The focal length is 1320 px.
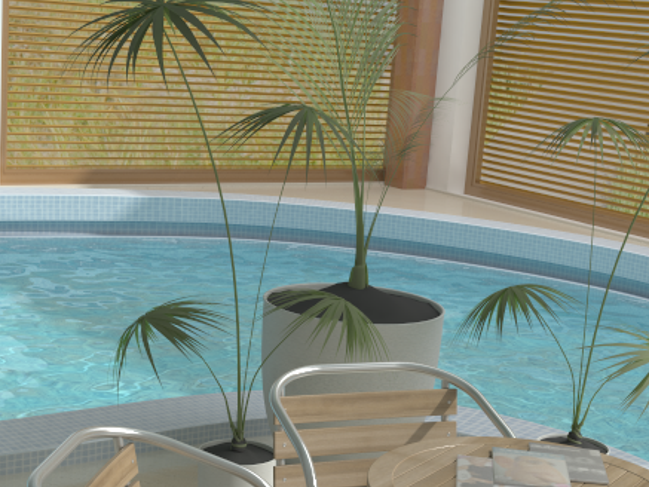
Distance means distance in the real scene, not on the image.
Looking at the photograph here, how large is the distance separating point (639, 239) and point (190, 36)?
8070 mm

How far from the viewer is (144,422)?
16.5 feet

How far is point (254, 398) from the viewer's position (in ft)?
17.8

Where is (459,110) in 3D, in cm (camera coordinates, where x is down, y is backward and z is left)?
(-128, -1289, -132)

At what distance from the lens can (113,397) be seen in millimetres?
6437

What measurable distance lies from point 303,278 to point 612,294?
2.37 m

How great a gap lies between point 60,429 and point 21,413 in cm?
130

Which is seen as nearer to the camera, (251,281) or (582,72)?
(251,281)

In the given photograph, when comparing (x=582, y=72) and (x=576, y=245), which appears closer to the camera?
(x=576, y=245)

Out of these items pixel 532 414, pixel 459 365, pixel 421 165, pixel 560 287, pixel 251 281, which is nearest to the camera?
pixel 532 414

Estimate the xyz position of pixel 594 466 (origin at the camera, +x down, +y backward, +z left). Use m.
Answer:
(0.50, -2.91, -0.61)

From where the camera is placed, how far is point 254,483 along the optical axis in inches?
117

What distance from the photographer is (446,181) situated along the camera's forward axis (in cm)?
1300

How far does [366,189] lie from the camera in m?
12.9

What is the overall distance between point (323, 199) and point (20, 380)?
18.5ft

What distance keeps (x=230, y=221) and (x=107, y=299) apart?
2599mm

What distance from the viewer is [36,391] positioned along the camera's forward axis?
6.44 m

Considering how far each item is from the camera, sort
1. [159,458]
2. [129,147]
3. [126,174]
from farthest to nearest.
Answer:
[129,147]
[126,174]
[159,458]

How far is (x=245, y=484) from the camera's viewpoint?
3925 millimetres

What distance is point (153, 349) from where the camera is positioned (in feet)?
24.2

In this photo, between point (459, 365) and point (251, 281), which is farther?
point (251, 281)

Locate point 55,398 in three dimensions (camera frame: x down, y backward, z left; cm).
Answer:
(75, -635, 129)

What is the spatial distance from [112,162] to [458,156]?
715cm
